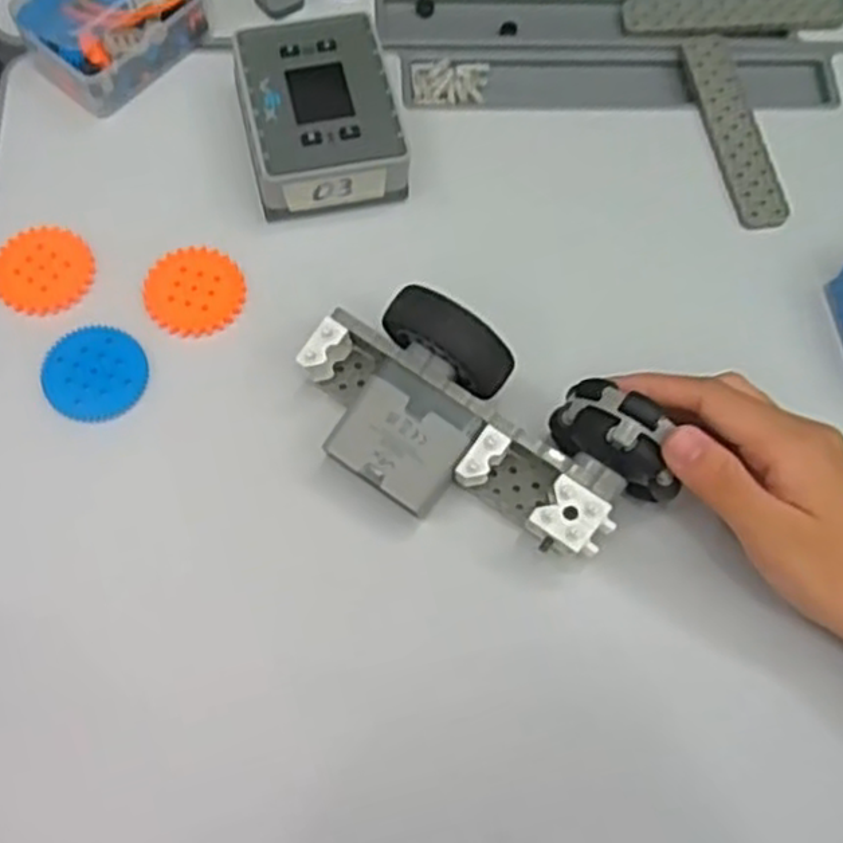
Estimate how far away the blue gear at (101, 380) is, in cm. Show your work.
Edge pixels: (40, 374), (149, 374)
Actual size ≈ 5.4 cm
Size in pixels = 149 - 40 = 109 px
Focal length ≈ 860 px
Depth = focal length × actual size / size in pixels = 860 × 5.4 / 109 = 42.6 cm
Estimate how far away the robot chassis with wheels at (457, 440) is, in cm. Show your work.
Edge pixels: (318, 324), (668, 502)
Actual size ≈ 17.2 cm
Size in pixels = √((668 - 318)² + (502 - 324)²) = 393 px
Depth = focal length × actual size / size in pixels = 860 × 17.2 / 393 = 37.6 cm
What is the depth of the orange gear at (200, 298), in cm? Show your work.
Edge pixels: (141, 292), (247, 292)
Actual size ≈ 5.4 cm
Size in pixels = 247 - 141 = 106 px
Depth = focal length × actual size / size in pixels = 860 × 5.4 / 106 = 43.8 cm
